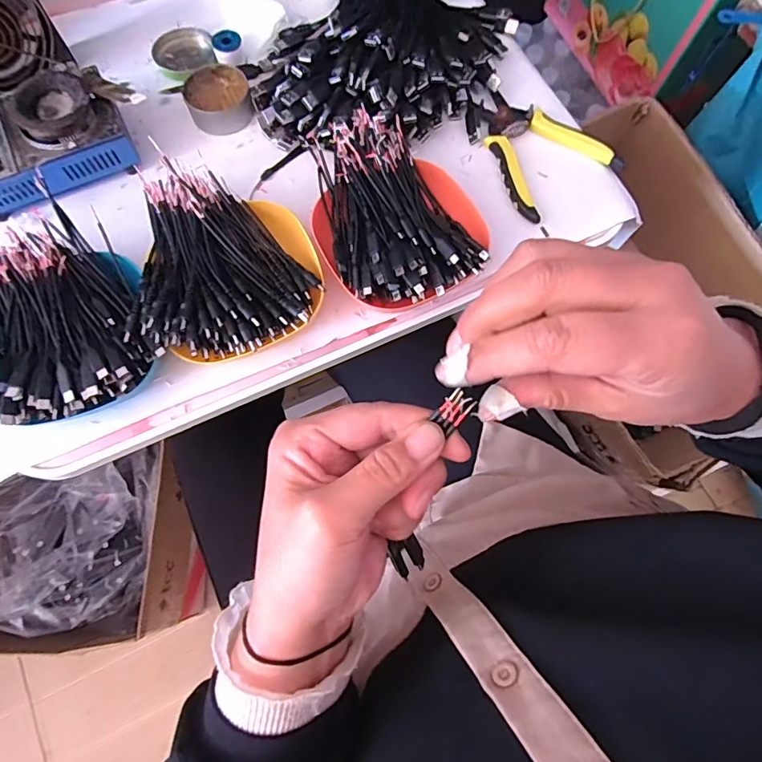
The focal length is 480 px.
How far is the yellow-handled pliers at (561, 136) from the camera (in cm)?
47.8
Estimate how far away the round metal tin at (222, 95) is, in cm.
49.0
